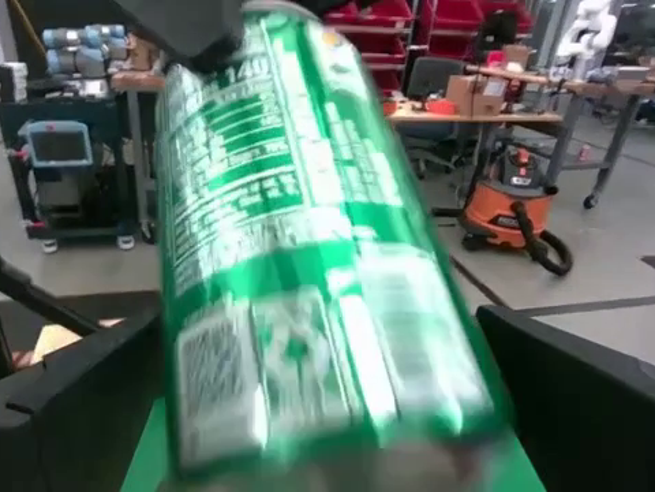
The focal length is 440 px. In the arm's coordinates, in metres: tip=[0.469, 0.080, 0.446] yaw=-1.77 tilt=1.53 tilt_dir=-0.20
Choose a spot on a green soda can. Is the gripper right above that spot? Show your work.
Green soda can: at (333, 369)
Spot straight below the gripper: (318, 323)
Offset right in the image: about -0.001 m
Offset up in the image: about -0.039 m
Image right, in the arm's axes = (cos(yaw), sin(yaw)) = (cos(-1.77), sin(-1.77)) = (-0.198, -0.980)
Image up, in the arm's axes = (-sin(yaw), cos(yaw)) = (0.980, -0.198)
Move = offset right * image right + offset up * image up = -0.001 * (-0.198, -0.980) + (-0.039) * (0.980, -0.198) = (-0.038, 0.009) m
Target = tip + move = (0.469, 0.080) + (-0.038, 0.009) = (0.431, 0.089) m
Length of the move = sqrt((-0.038)^2 + 0.009^2) = 0.039 m
Lined up (within 0.02 m)? 0.039 >= 0.02, so no
